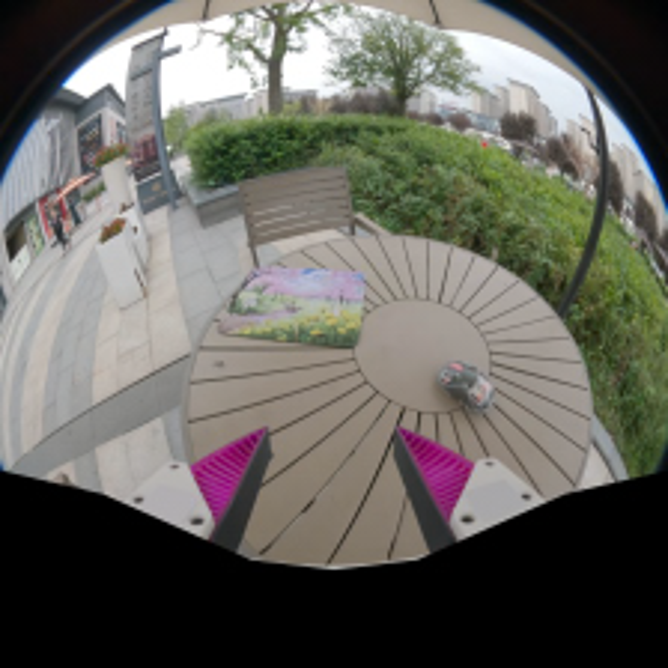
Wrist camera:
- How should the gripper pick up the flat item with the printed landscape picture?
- It should grasp the item by one edge, gently enough to avoid bending or creasing it.
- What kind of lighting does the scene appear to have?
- Soft, diffuse outdoor daylight.
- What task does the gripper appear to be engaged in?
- Apparently preparing to manipulate tabletop items.
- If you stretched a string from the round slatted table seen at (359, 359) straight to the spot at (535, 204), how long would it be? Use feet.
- 6.9 ft
